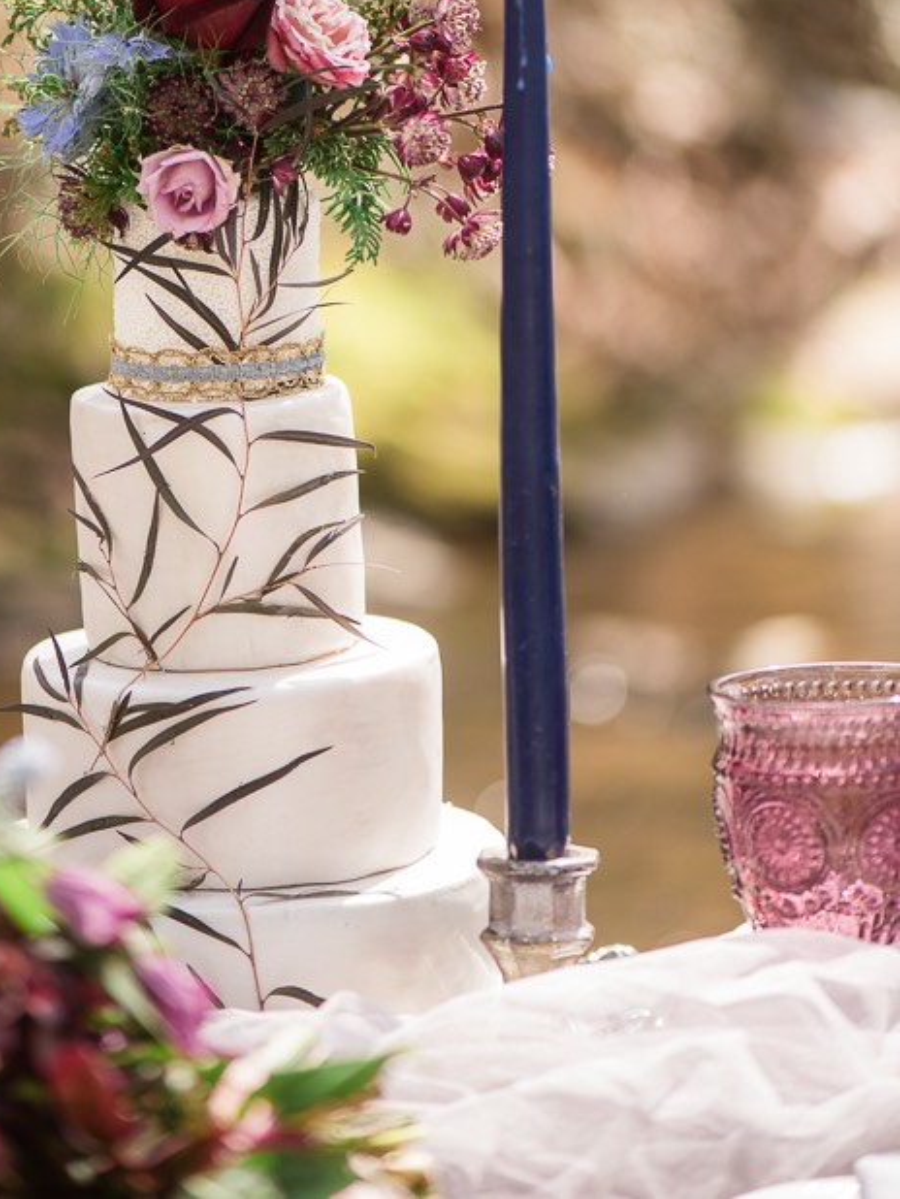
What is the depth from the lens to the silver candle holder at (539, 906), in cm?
176.4
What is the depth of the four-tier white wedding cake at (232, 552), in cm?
186.1
